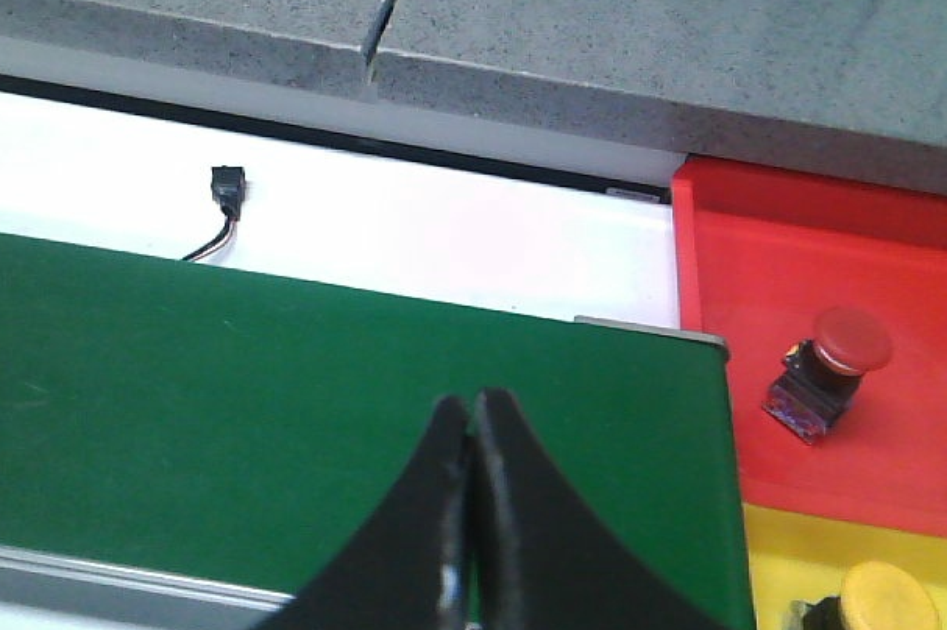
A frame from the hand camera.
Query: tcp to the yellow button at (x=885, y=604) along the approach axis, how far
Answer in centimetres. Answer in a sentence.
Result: The forward offset of the yellow button at (x=885, y=604) from the gripper's fingertips along the tool axis is 13.5 cm.
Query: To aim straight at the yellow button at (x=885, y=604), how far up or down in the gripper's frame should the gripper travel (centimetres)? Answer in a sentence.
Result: The gripper's vertical error to the yellow button at (x=885, y=604), expressed in its own frame, is 16.5 cm down.
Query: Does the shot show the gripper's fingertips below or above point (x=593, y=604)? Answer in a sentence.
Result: In the shot, the gripper's fingertips are above point (x=593, y=604).
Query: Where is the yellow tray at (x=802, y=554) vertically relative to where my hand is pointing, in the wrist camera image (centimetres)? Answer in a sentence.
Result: To line the gripper up with the yellow tray at (x=802, y=554) in its own frame, it must move 20.6 cm down.
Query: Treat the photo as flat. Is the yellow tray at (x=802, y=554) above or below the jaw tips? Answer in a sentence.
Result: In the photo, the yellow tray at (x=802, y=554) is below the jaw tips.
